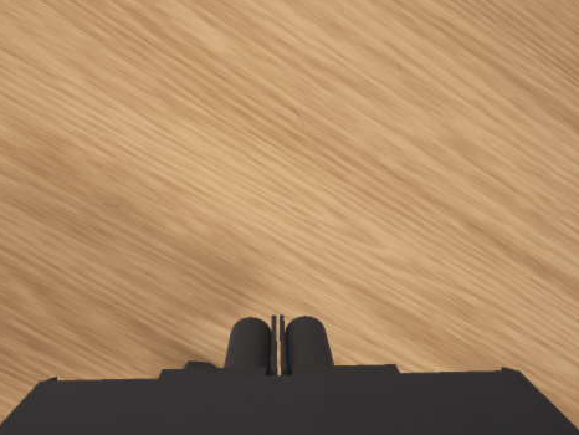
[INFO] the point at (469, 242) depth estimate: 17.0 cm
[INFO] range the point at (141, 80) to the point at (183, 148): 3.0 cm
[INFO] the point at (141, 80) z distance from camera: 15.1 cm
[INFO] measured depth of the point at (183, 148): 15.3 cm
